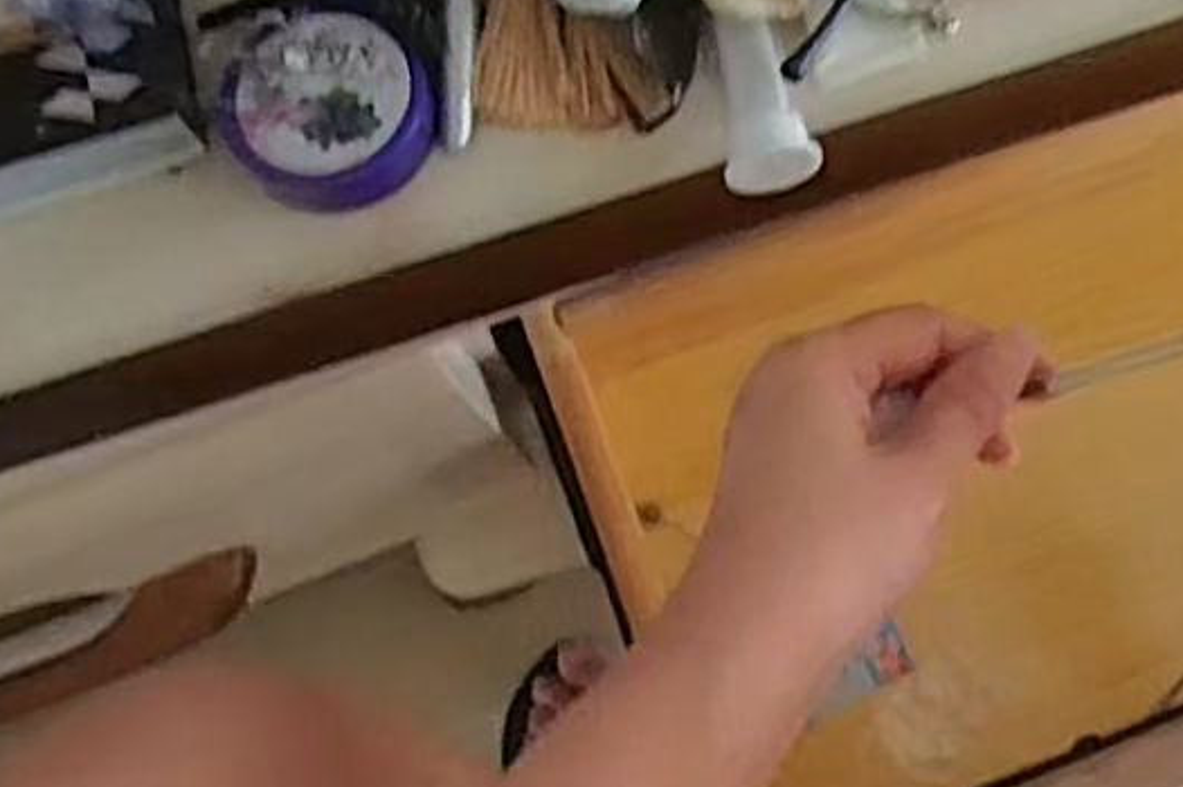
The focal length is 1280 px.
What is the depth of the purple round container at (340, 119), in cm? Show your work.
Endpoints: (216, 105), (437, 105)
Actual span ≈ 5.7 cm
Span in pixels = 437 − 216 = 221 px
Depth = focal length × actual span ÷ span in pixels = 1280 × 5.7 ÷ 221 = 33.0 cm
